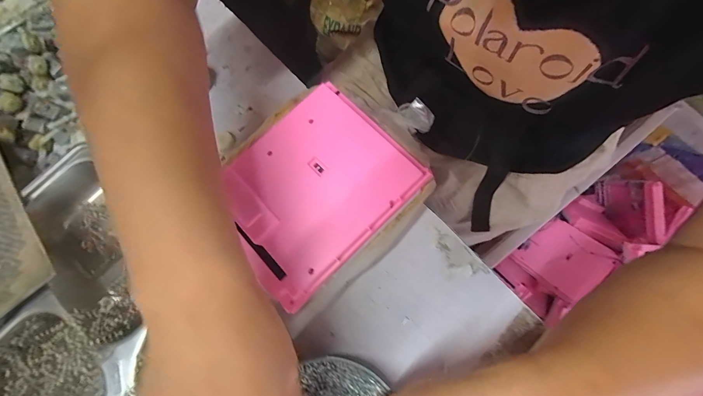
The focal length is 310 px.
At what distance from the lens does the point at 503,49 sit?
203 millimetres

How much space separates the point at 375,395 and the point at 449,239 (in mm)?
149

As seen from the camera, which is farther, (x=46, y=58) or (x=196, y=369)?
(x=46, y=58)

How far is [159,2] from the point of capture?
0.17 m

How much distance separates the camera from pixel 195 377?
142mm

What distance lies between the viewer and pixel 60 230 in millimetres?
303

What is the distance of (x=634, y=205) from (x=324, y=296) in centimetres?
78.1

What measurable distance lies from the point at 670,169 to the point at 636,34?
75.0 centimetres

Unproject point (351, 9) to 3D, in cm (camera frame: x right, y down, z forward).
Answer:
(0.0, -43.8, 72.2)

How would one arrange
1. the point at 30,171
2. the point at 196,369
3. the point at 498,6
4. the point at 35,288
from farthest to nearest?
the point at 30,171 > the point at 35,288 > the point at 498,6 > the point at 196,369

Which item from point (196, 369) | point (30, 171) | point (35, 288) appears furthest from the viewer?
point (30, 171)

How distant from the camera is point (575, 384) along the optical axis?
0.565 feet

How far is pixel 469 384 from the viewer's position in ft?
0.61

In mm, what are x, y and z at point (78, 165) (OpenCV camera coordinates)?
(-252, -30, 286)

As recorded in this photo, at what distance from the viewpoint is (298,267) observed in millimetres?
235

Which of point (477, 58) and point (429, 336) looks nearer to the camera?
point (477, 58)

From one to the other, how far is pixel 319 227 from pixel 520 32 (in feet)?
0.60

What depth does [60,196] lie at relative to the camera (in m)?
0.29

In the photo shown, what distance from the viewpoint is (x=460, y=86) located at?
32.7cm

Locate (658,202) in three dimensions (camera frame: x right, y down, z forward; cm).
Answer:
(62.6, 0.8, 63.3)

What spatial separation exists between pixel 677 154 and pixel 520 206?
55.6 centimetres

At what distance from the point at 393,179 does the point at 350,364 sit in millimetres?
158

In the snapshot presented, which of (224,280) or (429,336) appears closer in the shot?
(224,280)
